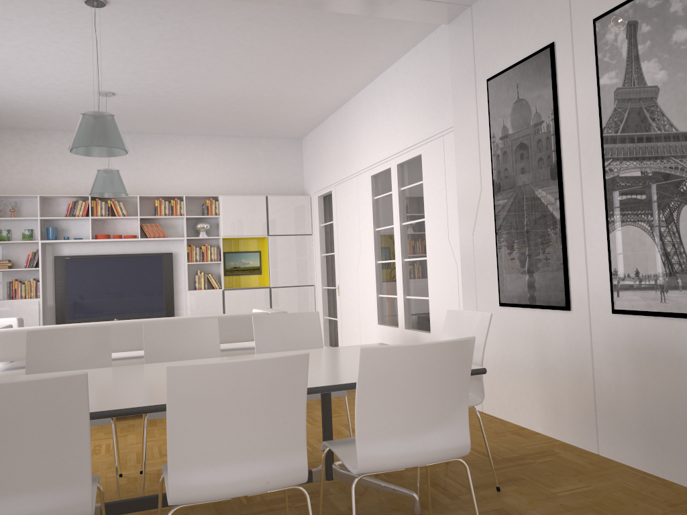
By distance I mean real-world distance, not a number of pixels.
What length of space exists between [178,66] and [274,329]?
371cm

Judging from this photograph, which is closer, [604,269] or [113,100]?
[604,269]

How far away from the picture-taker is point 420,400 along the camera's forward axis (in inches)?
87.3

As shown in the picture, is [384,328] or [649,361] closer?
[649,361]

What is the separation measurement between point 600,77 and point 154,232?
23.1 ft

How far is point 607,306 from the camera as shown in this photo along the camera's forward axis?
11.7 ft

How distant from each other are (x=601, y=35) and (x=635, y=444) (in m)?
2.39

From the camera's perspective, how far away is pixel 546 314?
161 inches

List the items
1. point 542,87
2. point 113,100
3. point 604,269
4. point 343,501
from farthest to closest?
point 113,100 → point 542,87 → point 604,269 → point 343,501

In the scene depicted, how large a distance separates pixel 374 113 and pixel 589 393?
446 centimetres

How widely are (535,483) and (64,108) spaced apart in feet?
23.7

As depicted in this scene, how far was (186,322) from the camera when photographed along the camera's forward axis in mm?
3909

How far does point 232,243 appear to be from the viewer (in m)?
9.60

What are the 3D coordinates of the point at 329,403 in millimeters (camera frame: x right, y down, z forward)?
(-75, 822, 3089)

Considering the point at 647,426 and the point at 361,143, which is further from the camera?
the point at 361,143

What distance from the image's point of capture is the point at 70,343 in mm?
3636

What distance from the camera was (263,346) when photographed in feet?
13.1

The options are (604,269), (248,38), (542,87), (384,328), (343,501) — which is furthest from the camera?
(384,328)

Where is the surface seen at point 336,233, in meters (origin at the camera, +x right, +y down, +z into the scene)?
(-0.10, -0.17, 8.63)

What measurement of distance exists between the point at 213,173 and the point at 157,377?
7085mm

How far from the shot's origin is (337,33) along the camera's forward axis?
576 centimetres

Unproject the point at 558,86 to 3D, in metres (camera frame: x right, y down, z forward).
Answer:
(1.42, -1.04, 3.92)

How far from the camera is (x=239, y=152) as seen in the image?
9.82 metres
